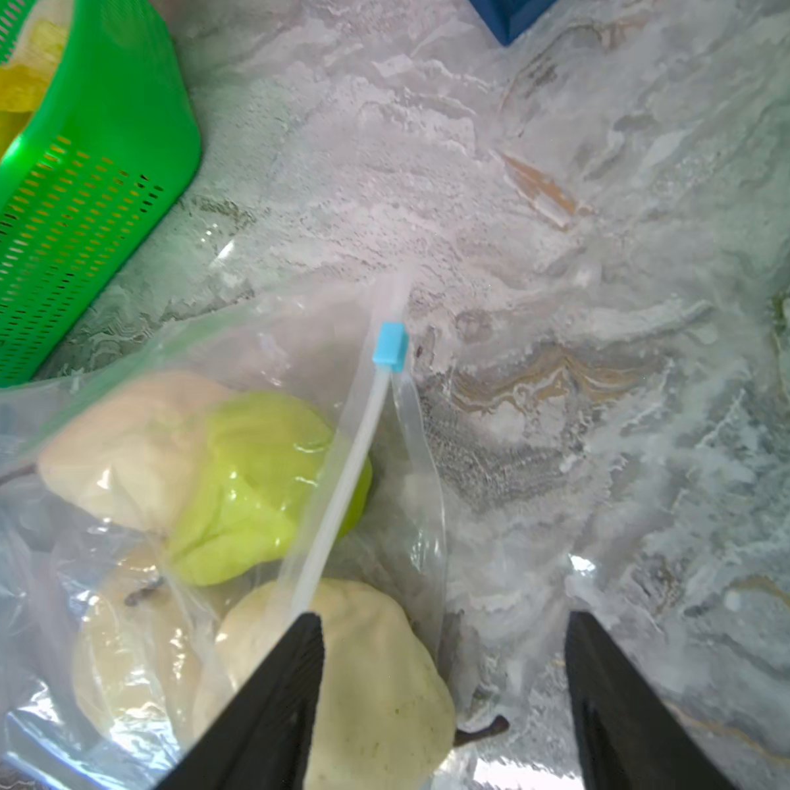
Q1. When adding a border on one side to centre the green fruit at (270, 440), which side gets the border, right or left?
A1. left

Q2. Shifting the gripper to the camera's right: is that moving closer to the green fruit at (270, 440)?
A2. no

